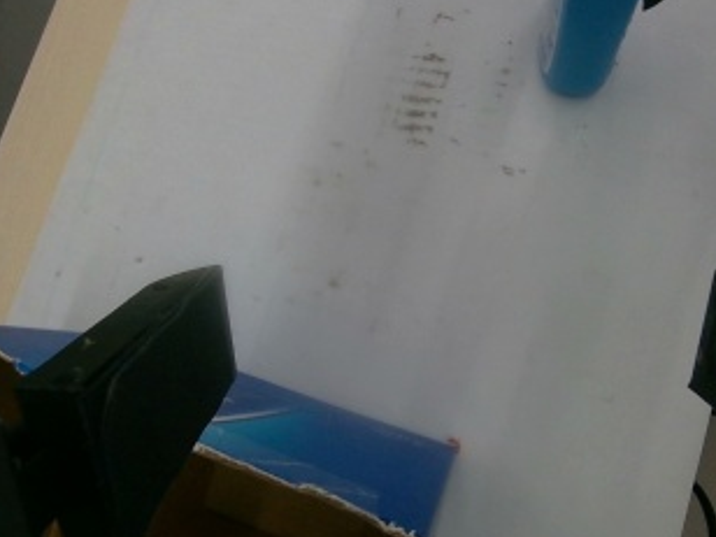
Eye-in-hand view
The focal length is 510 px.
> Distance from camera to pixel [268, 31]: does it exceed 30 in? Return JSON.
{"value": false}
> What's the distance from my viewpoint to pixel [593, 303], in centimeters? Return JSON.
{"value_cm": 31.5}
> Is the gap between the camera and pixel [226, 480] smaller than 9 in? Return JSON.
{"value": false}
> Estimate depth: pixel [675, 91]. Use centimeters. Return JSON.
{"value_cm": 32.2}
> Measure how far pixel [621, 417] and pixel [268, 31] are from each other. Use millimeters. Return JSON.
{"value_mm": 380}
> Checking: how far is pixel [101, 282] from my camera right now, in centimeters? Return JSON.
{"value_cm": 40.6}
